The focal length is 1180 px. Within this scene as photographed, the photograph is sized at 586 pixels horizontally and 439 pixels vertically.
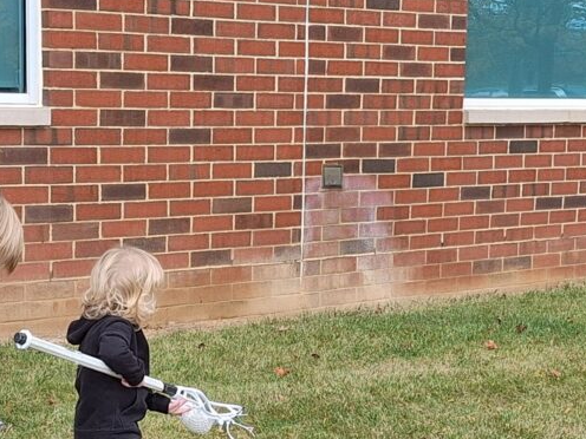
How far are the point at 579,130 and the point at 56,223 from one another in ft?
13.7

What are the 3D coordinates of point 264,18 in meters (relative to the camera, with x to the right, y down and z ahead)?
(-0.18, -1.28, 7.55)

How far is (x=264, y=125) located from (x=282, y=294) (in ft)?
3.76

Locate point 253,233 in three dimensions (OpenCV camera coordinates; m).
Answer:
(-0.26, 0.09, 7.73)

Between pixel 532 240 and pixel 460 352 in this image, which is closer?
pixel 460 352

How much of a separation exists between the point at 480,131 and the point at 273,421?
3.79 meters

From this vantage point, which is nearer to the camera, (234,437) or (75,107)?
(234,437)

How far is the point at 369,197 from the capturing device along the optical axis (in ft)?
26.7

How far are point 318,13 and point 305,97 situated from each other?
55 cm

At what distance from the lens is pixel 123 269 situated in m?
3.60

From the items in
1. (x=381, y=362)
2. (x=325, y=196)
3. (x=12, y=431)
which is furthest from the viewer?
(x=325, y=196)

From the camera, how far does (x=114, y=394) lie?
3702 mm

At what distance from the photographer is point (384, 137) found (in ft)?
26.7

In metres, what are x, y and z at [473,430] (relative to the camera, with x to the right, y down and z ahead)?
(0.83, 0.97, 5.39)

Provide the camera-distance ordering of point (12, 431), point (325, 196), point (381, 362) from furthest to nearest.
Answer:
point (325, 196) > point (381, 362) > point (12, 431)

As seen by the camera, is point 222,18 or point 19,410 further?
point 222,18

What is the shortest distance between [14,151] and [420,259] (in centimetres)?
308

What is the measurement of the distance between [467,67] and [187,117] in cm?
238

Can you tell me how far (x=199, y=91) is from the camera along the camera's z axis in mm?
7362

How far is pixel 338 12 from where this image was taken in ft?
25.7

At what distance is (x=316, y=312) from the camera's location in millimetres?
8009

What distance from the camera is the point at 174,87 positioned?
23.8 ft

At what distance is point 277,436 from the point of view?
5.21m
